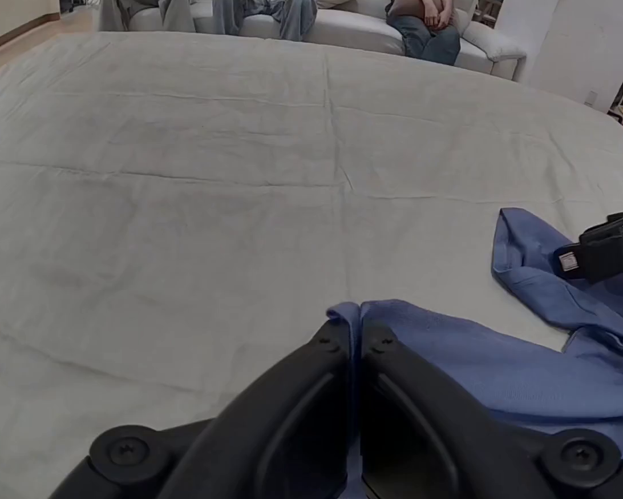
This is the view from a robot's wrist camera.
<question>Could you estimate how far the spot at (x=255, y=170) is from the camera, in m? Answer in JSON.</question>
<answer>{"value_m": 0.350}</answer>
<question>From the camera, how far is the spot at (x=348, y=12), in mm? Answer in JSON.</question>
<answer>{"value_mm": 1574}</answer>
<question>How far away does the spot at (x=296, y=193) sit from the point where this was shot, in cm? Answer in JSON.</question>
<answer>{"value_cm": 33.3}</answer>
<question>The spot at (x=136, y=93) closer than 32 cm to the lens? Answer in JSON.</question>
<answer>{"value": false}</answer>
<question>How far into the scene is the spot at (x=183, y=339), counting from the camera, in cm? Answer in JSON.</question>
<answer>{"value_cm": 22.7}</answer>
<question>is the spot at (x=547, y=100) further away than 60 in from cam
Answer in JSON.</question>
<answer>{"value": false}</answer>
